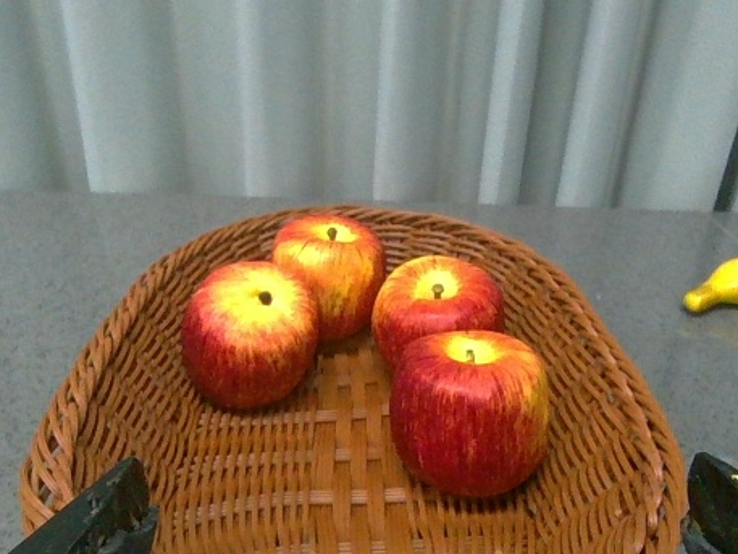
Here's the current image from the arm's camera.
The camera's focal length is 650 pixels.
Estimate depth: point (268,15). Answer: 60.3 cm.
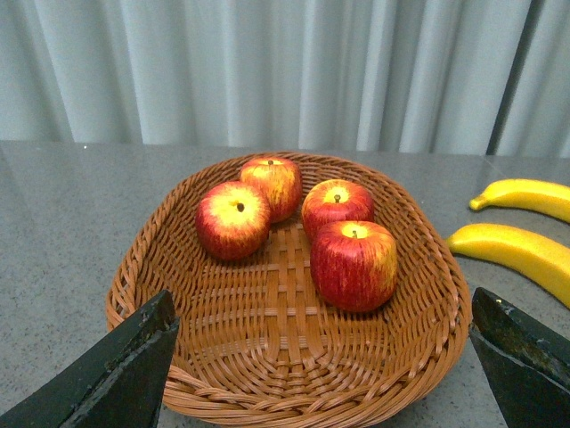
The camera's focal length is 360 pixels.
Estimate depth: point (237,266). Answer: 33.6 cm.
